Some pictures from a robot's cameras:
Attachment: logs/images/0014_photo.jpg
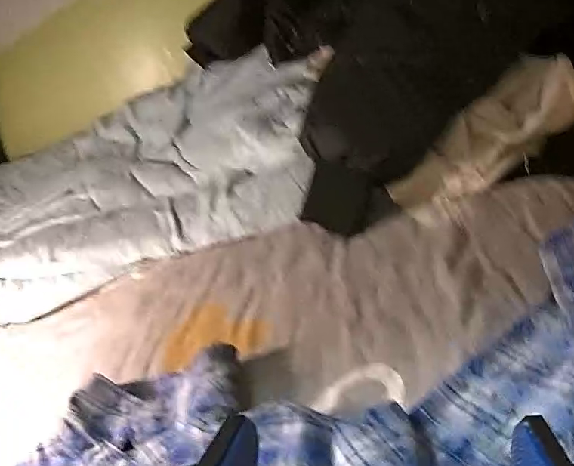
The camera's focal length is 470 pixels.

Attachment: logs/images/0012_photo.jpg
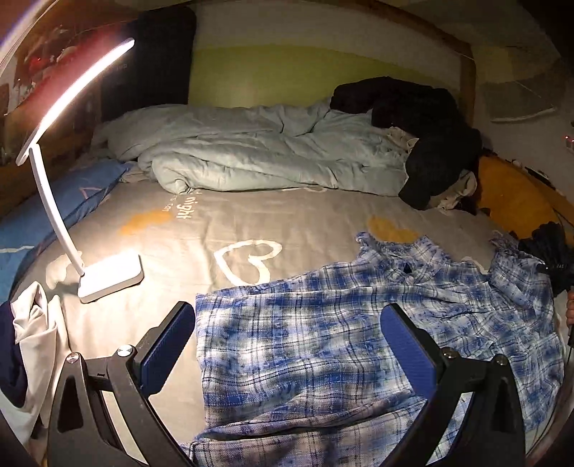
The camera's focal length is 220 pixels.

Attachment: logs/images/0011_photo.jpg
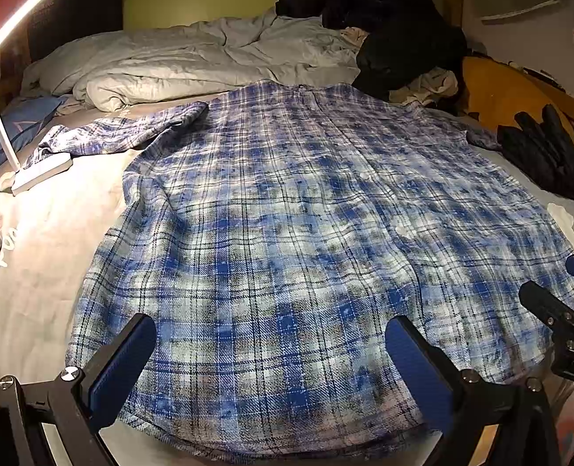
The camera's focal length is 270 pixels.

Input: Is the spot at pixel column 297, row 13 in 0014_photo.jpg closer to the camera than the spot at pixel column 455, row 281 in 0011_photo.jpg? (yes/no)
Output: No
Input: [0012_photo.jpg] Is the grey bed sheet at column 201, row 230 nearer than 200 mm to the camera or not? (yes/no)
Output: No
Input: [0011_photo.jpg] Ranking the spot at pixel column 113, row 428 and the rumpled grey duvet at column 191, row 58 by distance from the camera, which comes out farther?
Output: The rumpled grey duvet at column 191, row 58
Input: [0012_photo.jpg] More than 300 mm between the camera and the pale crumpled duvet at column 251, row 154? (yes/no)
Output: Yes
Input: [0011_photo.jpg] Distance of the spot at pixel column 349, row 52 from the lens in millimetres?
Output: 734 mm
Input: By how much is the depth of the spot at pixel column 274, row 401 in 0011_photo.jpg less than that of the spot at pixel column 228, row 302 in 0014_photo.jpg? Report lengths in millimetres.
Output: 388 mm
